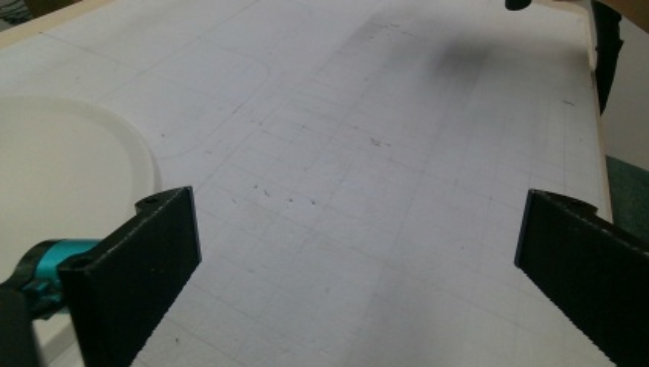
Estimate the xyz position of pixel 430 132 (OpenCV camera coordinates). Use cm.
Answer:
(8.7, -4.2, 27.1)

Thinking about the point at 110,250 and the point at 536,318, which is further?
the point at 536,318

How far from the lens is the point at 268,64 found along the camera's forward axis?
31.9cm

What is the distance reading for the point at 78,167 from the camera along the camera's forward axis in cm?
20.6

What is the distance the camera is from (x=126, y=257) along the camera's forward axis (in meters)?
0.068

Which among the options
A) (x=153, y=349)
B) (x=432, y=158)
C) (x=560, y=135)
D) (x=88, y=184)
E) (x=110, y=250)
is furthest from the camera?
(x=560, y=135)

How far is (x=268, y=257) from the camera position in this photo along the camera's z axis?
0.186 metres

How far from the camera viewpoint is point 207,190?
0.701 ft

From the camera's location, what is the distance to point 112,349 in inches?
2.47

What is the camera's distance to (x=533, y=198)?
8.4 centimetres

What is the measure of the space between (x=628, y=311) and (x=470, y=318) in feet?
0.403

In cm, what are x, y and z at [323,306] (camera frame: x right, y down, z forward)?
(-0.1, 6.3, 17.1)

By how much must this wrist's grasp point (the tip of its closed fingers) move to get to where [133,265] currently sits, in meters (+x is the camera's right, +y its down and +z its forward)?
(-0.050, 0.010, -0.044)

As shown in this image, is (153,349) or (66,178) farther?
(66,178)

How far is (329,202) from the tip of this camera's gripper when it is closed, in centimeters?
10.2

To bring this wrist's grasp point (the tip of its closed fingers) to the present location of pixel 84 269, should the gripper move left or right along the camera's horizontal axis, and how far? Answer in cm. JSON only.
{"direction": "left", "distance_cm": 5.1}

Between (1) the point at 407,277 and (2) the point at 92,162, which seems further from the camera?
(2) the point at 92,162

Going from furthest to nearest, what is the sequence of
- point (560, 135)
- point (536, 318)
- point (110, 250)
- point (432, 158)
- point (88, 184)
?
1. point (560, 135)
2. point (432, 158)
3. point (88, 184)
4. point (536, 318)
5. point (110, 250)

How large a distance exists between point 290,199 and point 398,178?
3.08 inches

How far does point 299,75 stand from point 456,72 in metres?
0.161

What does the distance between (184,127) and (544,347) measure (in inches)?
10.41

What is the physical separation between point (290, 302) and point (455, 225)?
114mm

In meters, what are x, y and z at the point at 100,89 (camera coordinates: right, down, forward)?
(-0.186, -0.078, 0.273)

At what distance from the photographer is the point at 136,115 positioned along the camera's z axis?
256 mm

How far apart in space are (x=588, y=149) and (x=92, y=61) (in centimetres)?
43.7

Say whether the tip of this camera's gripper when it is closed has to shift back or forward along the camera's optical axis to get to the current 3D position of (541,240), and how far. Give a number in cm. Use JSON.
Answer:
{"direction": "back", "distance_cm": 3.3}

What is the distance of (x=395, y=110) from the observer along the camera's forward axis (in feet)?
0.939
